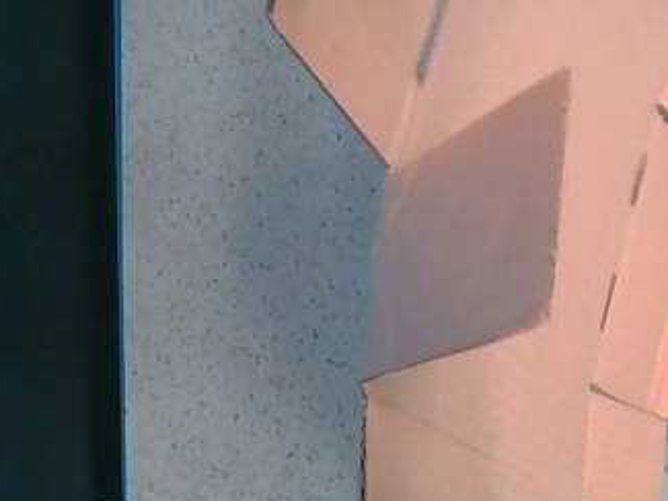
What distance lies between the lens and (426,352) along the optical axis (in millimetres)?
106

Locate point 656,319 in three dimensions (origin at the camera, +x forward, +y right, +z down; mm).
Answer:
(285, 117, 25)

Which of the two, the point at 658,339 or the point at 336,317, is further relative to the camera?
the point at 336,317

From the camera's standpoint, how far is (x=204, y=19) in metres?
0.508

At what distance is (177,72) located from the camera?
52.1cm

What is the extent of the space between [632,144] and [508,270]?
0.180m

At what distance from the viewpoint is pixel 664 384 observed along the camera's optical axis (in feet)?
0.941

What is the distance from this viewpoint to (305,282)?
1.493 feet

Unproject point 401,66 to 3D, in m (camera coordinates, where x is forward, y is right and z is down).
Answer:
(0.148, 0.012, -0.033)

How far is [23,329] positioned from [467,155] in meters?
0.465

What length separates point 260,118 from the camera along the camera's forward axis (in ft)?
1.568

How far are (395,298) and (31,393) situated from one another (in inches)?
18.14

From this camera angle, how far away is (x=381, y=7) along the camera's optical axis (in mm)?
140

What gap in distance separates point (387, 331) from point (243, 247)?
0.375 meters

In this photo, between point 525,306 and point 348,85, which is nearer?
point 525,306

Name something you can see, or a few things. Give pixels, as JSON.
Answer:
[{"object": "sheet", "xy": [516, 27]}]

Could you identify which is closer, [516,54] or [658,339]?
[516,54]

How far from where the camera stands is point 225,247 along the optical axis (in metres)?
0.494
